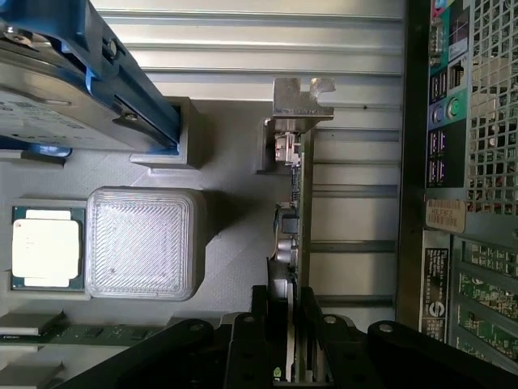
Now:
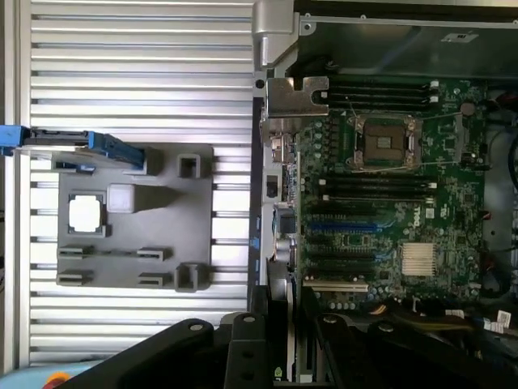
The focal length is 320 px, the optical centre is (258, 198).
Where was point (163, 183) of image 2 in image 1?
[212, 184]
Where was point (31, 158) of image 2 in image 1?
out of view
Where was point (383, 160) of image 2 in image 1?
out of view
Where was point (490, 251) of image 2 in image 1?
out of view
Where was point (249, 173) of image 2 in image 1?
[388, 166]
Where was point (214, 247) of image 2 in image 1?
hidden
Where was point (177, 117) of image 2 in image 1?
[243, 50]
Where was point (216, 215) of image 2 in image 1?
[320, 249]
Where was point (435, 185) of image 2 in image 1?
out of view
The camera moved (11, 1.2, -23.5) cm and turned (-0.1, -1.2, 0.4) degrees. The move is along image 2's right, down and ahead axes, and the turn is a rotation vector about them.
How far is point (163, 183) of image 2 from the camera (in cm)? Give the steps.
In image 1: (212, 184)
Lens distortion: small
Corrected for the turn = (212, 184) rotated by (0.1, 1.2, -0.4) degrees = (219, 184)
Shift in x = 219 − 163 = 56 px
Pixels from centre = 219 − 258 = -39 px
Depth = (focal length × move right − pixels from centre × move ahead) ÷ shift = (320 × 11 − (-39) × (-23.5)) ÷ 56 = (3520 − 916.5) ÷ 56 = 2603.5 ÷ 56 = 46.5 cm
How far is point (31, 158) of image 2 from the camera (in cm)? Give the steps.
In image 1: out of view, so can't triangulate
Depth by eye ≈ 46.0 cm
